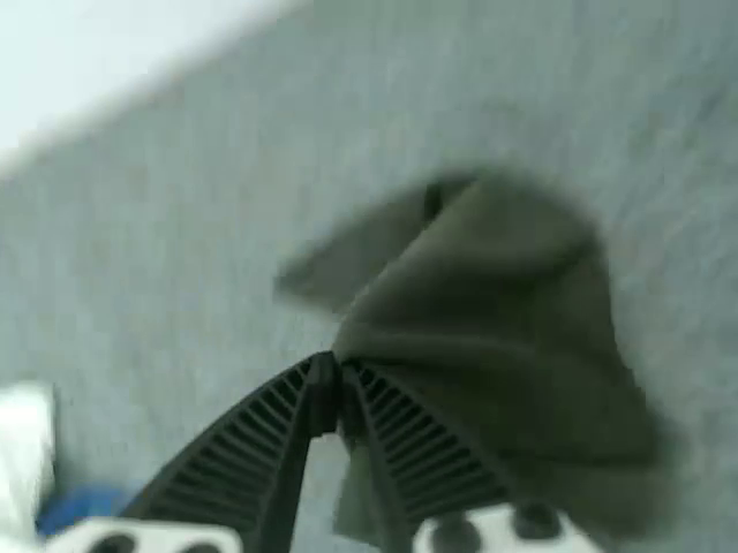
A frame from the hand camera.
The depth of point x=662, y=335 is 0.272 meters.
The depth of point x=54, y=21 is 0.352 meters.
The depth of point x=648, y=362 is 0.269 meters.
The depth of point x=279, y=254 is 0.330 meters.
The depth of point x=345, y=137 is 0.348 meters.
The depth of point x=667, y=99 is 0.312 meters.
